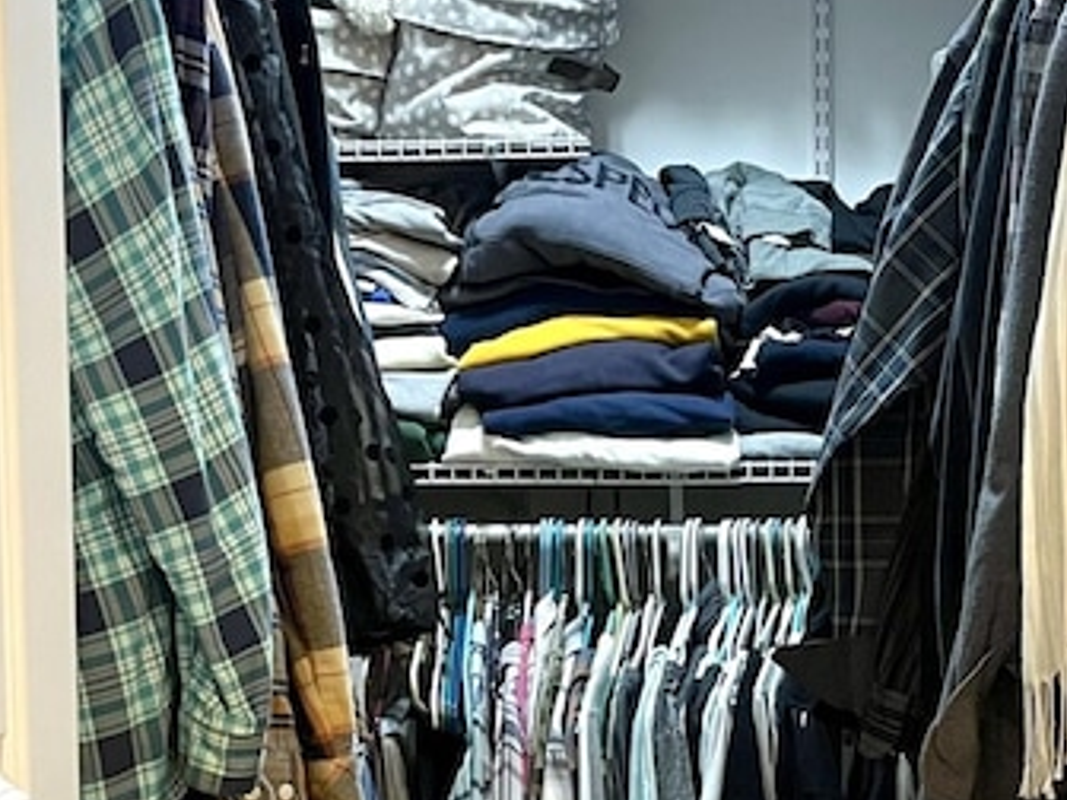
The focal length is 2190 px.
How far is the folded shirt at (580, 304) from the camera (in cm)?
279.3
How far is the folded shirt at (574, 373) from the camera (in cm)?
274.6
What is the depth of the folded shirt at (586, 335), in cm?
276.0
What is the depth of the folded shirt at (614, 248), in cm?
276.4
